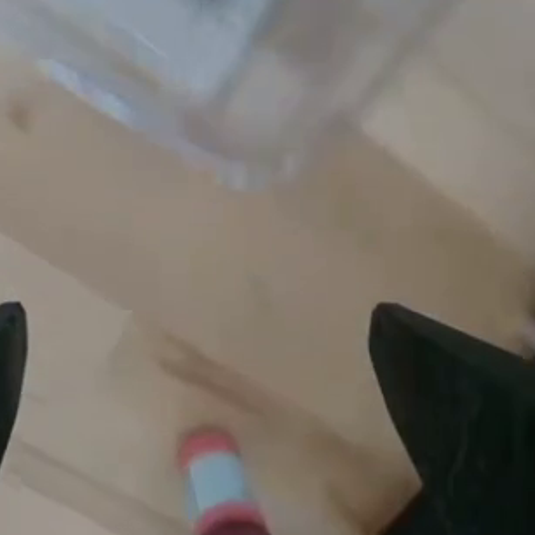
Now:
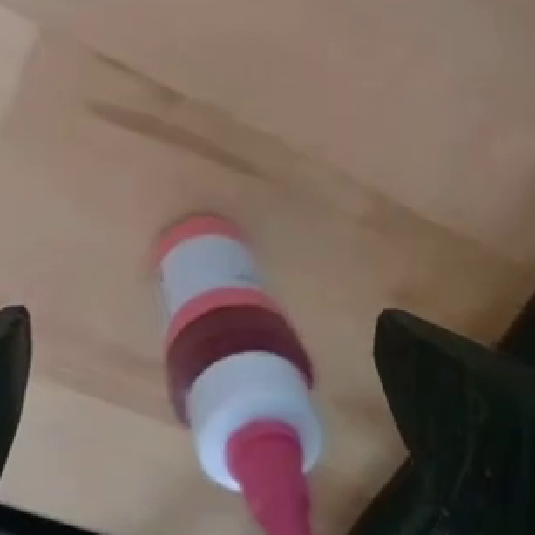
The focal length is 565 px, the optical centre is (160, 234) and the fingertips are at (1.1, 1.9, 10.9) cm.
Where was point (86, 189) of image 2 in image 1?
[145, 406]
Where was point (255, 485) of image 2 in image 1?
out of view
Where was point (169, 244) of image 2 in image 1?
[193, 446]
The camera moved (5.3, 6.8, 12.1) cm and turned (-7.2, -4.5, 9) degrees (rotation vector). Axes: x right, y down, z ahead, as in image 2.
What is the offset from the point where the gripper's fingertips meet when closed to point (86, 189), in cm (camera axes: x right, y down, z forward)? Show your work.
Match in image 1: (145, 406)
Lens distortion: small
Corrected for the turn = (145, 406) rotated by (7.2, 4.5, -9) degrees = (210, 328)
Shift in y = 328 - 189 = 139 px
Pixels from centre = 328 - 234 = 94 px
Depth = (focal length * move down - pixels from centre * move ahead) / shift = (565 * 6.8 - 94 * 12.1) / 139 = (3842 - 1137.4) / 139 = 2704.6 / 139 = 19.5 cm
Right of the camera = (x - centre x) * depth / focal length = (86 - 160) * 19.5 / 565 = -2.6 cm
Down from the camera = (y - centre y) * depth / focal length = (189 - 234) * 19.5 / 565 = -1.6 cm
From the fingertips = (right, down, depth) - fingertips = (-2.6, -1.6, 19.5) - (1.1, 1.9, 10.9) = (-3.7, -3.5, 8.6) cm
If I closed now, would that point be between the fingertips? no
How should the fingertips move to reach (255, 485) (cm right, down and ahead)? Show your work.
Match in image 1: out of view, so can't triangulate
Depth ≈ 10.4 cm
Right of the camera = (x - centre x) * depth / focal length = (255 - 160) * 10.4 / 565 = 1.7 cm
Down from the camera = (y - centre y) * depth / focal length = (485 - 234) * 10.4 / 565 = 4.6 cm
From the fingertips = (right, down, depth) - fingertips = (1.7, 4.6, 10.4) - (1.1, 1.9, 10.9) = (0.6, 2.7, -0.5) cm
If I closed now, would that point be between the fingertips? no
